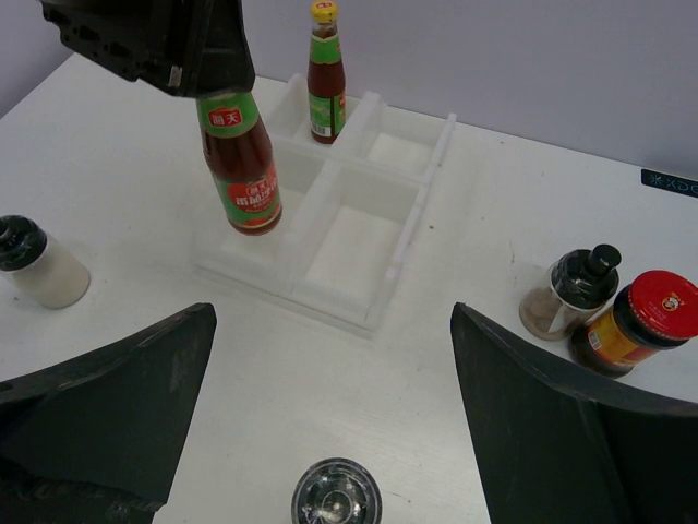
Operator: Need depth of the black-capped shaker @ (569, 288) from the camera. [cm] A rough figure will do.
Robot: The depth is 41cm.
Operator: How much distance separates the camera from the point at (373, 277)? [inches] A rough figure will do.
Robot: Depth: 21in.
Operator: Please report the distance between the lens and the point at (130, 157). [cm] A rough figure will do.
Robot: The depth is 64cm.
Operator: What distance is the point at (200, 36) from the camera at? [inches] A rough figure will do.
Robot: I'd say 8in.
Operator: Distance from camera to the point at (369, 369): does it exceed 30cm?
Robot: Yes.
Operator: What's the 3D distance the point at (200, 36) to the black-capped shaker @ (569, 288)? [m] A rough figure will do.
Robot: I get 0.38m.
